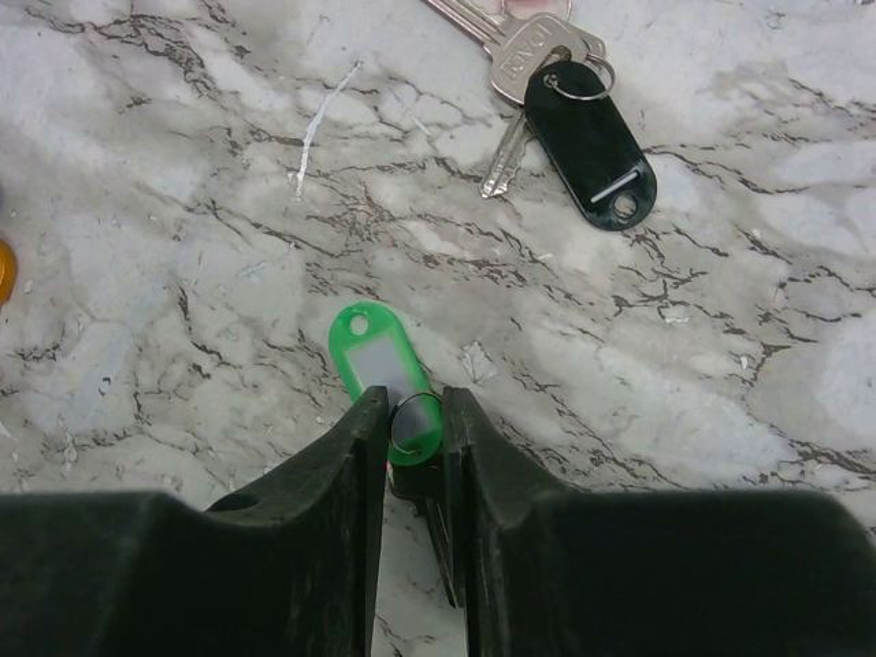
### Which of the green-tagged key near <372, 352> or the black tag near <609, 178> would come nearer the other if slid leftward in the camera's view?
The black tag

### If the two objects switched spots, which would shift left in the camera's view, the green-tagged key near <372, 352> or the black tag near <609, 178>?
The black tag

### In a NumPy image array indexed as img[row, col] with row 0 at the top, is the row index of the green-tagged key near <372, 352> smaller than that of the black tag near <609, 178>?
No

